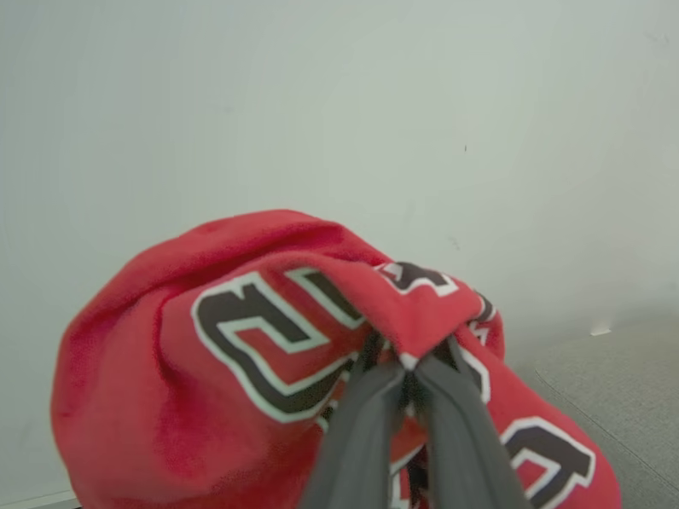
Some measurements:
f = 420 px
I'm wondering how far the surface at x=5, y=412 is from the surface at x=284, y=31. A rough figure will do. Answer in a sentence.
A string stretched from the surface at x=284, y=31 to the surface at x=5, y=412 would measure 59 cm.
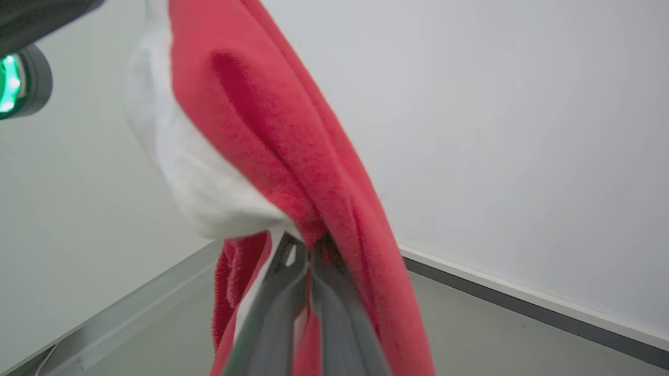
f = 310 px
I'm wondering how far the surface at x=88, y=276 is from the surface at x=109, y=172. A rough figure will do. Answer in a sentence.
A string stretched from the surface at x=109, y=172 to the surface at x=88, y=276 would measure 22 cm.
